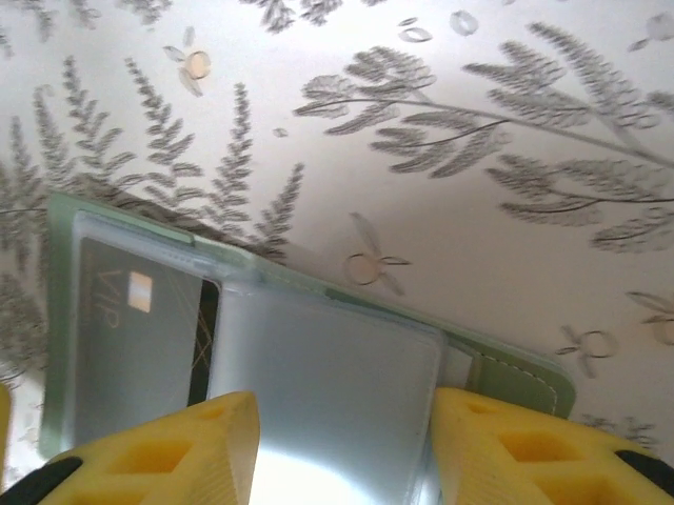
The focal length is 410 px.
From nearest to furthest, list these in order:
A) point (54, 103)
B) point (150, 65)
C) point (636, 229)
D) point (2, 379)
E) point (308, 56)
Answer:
point (636, 229) < point (308, 56) < point (150, 65) < point (54, 103) < point (2, 379)

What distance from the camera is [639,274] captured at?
0.077m

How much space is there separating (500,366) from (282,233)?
6.2 centimetres

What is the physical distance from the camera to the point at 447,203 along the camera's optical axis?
0.298 feet

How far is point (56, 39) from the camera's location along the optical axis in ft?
0.450

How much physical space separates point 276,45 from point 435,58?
41 mm

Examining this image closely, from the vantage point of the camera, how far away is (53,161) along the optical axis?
0.478 ft

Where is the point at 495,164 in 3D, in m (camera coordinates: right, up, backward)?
(0.032, 0.018, -0.086)

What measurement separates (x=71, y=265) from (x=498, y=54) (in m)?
0.150

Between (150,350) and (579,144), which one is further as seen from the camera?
(150,350)

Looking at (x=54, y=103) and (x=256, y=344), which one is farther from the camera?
(x=54, y=103)

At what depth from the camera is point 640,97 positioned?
74mm

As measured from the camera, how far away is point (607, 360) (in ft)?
0.267

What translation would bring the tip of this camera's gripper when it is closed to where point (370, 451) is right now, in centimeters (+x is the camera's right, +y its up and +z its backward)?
(0.6, -1.5, -1.0)

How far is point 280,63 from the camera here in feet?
0.340

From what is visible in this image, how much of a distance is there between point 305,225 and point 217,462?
58 millimetres

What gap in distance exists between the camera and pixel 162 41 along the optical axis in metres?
0.118

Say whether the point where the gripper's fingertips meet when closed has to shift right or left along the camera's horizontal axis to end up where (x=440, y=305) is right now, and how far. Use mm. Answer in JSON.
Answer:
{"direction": "right", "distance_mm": 22}

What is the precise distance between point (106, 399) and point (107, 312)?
0.033 m

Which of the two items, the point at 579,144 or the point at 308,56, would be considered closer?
the point at 579,144

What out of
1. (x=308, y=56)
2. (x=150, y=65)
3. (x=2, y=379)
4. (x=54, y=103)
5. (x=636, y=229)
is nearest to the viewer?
(x=636, y=229)

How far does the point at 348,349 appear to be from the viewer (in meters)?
0.102

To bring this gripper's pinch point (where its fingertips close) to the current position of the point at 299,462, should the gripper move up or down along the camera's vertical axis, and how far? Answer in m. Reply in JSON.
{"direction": "down", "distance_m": 0.022}

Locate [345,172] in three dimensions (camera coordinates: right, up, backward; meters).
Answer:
(0.001, 0.019, -0.100)

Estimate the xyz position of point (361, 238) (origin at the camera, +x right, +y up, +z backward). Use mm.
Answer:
(5, 3, -100)

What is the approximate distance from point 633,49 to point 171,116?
11.3cm

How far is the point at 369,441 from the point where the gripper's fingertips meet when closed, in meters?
0.016
